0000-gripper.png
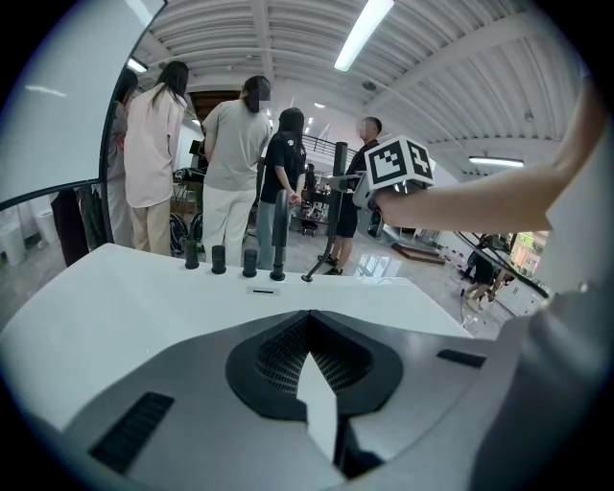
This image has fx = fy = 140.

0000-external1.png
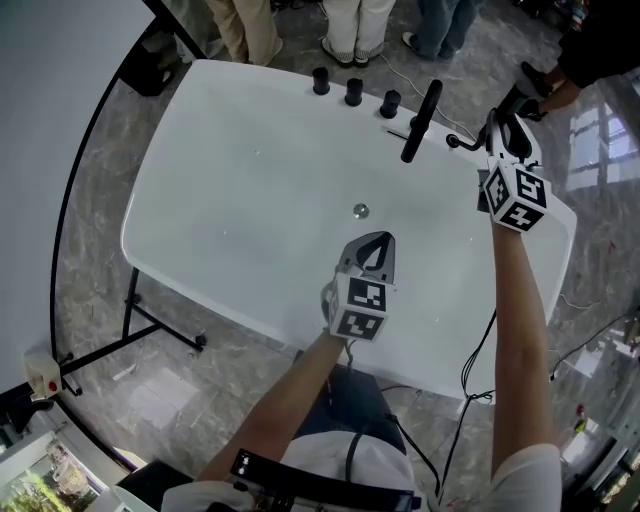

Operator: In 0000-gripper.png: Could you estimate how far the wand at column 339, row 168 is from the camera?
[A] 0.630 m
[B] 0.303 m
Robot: [B] 0.303 m
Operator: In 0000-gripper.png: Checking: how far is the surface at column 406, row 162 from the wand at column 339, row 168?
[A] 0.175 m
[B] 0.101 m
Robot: [A] 0.175 m
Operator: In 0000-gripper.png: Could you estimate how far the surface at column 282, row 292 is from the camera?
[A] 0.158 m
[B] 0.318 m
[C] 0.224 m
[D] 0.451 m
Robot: [D] 0.451 m
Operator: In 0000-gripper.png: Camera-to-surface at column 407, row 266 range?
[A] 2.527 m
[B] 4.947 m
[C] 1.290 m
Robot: [A] 2.527 m
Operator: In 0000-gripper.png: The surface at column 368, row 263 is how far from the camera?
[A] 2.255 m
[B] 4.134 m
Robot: [A] 2.255 m
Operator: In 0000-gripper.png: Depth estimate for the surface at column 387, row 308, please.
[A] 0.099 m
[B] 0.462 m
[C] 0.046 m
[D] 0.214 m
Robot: [B] 0.462 m
